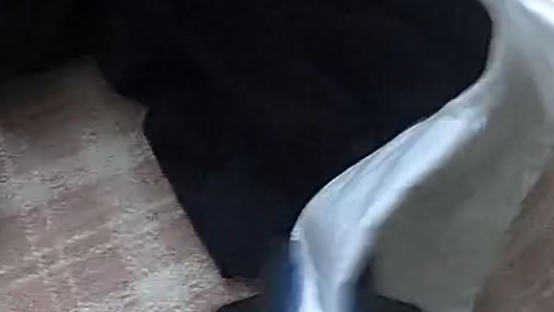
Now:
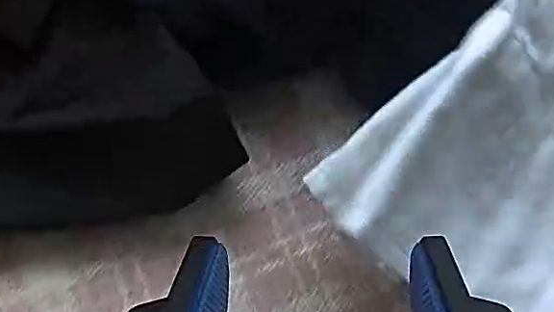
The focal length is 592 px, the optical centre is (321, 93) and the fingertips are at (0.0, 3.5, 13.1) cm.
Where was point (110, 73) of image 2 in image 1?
out of view
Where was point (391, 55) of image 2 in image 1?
[138, 41]
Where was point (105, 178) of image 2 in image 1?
out of view
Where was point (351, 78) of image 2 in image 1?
[107, 69]
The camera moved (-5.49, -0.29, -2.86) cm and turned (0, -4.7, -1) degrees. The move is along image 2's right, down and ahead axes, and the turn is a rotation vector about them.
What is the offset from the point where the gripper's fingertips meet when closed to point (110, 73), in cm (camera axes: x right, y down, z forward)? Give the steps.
Same point in image 1: out of view, so can't triangulate
Depth by eye ~ 15.9 cm
Right of the camera ~ -6.0 cm
Down from the camera ~ -0.6 cm
From the fingertips = (right, down, depth) - fingertips = (-6.0, -0.6, 15.9) - (0.0, 3.5, 13.1) = (-6.0, -4.1, 2.8) cm
Would the fingertips close on that exact spot? no
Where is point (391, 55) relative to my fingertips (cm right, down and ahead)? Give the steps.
Same point in image 1: (138, 41)
Lens distortion: small
Without the rotation = (138, 41) rotated by (0, 4.7, 1) degrees = (191, 39)
Disparity in x = 191 - 391 = -200 px
Pixels from centre = 191 - 321 = -130 px
Depth = (focal length * move right - pixels from centre * move ahead) / disparity = (592 * (-5.49) - (-130) * (-2.86)) / (-200) = (-3250.08 - 371.8) / (-200) = -3621.88 / (-200) = 18.1 cm
Right of the camera = (x - centre x) * depth / focal length = (391 - 321) * 18.1 / 592 = 2.1 cm
Down from the camera = (y - centre y) * depth / focal length = (55 - 93) * 18.1 / 592 = -1.2 cm
From the fingertips = (right, down, depth) - fingertips = (2.1, -1.2, 18.1) - (0.0, 3.5, 13.1) = (2.1, -4.7, 5.0) cm
Would the fingertips close on that exact spot? no
